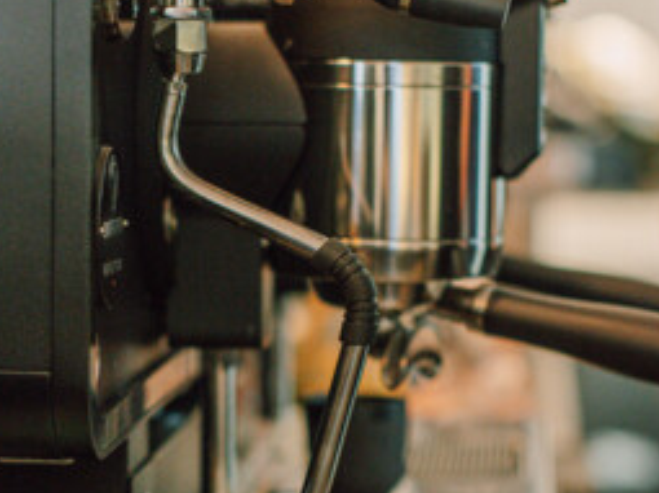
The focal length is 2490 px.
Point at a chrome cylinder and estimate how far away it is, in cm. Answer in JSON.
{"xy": [404, 166], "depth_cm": 107.5}
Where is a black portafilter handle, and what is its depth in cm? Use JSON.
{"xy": [600, 287], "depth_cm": 114.8}
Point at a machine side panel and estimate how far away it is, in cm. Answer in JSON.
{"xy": [104, 120], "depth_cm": 97.8}
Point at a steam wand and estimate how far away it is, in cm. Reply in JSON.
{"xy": [293, 238], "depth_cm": 100.0}
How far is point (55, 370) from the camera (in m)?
0.964
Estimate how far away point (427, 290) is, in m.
1.098
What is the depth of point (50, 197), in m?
0.955
